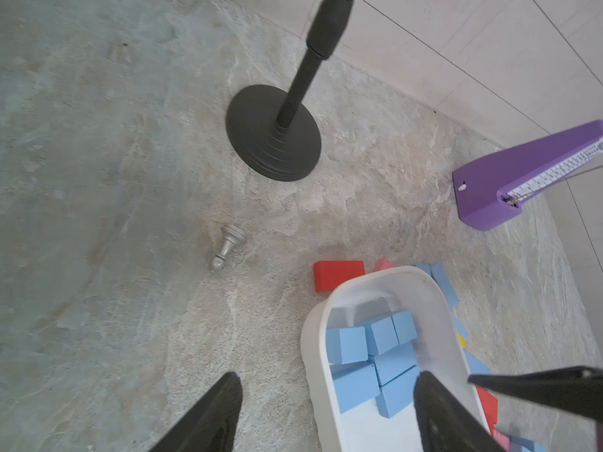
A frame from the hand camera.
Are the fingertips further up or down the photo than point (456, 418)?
up

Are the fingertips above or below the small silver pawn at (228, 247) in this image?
below

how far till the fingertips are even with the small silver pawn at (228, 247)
around 13.1 cm

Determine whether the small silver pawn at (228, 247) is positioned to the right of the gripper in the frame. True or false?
false

